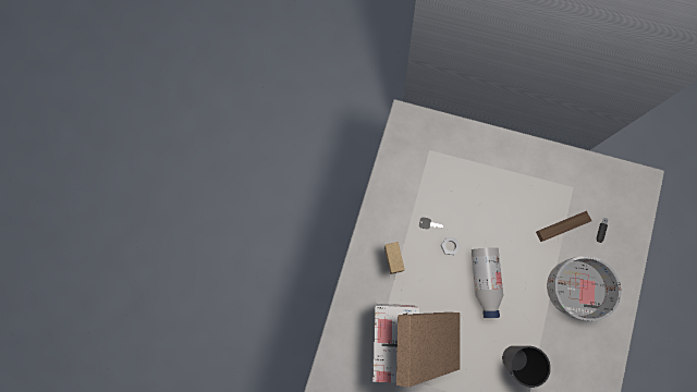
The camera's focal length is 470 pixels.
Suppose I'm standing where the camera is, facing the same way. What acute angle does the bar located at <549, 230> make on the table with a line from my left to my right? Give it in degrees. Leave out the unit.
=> 22
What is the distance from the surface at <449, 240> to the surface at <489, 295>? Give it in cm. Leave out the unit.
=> 12.9
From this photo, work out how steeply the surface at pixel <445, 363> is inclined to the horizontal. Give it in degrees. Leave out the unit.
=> 61
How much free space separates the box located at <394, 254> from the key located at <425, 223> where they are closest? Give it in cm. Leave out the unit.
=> 6.0
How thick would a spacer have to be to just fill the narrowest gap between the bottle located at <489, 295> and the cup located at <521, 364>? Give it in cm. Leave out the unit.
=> 5.6
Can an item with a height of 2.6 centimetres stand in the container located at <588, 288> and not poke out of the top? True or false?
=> true
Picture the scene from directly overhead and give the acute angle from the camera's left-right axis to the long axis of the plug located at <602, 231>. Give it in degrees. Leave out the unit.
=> 70
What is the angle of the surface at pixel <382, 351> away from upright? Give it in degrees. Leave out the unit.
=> 90
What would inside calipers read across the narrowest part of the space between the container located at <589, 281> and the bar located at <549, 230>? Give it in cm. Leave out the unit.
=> 4.8
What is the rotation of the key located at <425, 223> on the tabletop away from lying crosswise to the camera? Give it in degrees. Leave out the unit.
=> 13
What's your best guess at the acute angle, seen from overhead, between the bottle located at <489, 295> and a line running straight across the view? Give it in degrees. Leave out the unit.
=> 87
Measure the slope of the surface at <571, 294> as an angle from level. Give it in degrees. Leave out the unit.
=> 0
